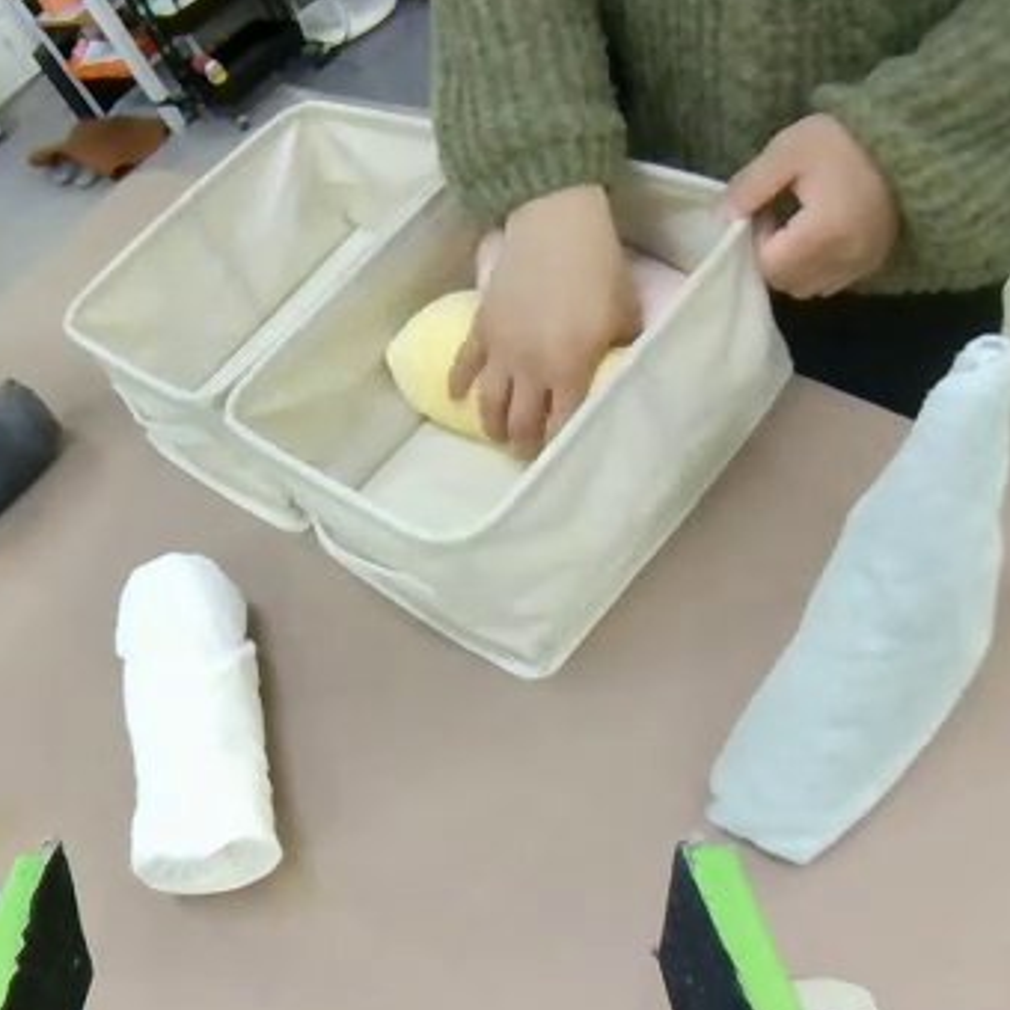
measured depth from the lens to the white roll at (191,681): 63cm.
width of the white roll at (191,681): 8cm.
